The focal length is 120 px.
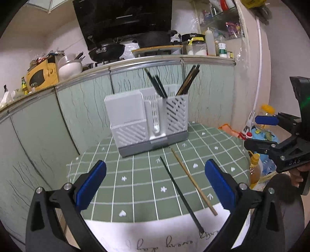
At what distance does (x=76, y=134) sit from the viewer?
78.5cm

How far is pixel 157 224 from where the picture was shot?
17.5 cm

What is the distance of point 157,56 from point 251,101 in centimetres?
71.2

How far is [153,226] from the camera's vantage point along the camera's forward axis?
0.174 meters

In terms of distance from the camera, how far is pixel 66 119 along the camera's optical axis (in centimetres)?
71.7

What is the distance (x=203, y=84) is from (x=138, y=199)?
29.67 inches

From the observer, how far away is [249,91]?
614 millimetres

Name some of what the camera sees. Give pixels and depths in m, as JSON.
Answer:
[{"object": "black chopstick", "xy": [180, 194], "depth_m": 0.233}, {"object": "white slotted utensil holder", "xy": [149, 120], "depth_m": 0.342}, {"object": "green checked table mat", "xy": [136, 184], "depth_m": 0.270}, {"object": "wooden chopstick", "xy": [194, 182], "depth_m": 0.250}]

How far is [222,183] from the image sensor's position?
0.072 m

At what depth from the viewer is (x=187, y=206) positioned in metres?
0.202

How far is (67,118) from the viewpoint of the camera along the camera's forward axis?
71.4 centimetres

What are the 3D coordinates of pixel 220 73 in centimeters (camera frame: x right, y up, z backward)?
(46.6, 38.9, -68.7)

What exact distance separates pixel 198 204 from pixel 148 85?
66.8 centimetres

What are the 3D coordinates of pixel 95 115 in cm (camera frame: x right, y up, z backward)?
(-40.7, 9.1, -73.9)

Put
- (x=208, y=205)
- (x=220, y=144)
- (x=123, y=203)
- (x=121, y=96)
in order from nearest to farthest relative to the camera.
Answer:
(x=208, y=205)
(x=123, y=203)
(x=121, y=96)
(x=220, y=144)

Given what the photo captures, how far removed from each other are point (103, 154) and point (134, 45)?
46.10 inches

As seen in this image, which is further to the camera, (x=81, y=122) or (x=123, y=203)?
(x=81, y=122)

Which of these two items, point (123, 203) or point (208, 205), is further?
point (123, 203)
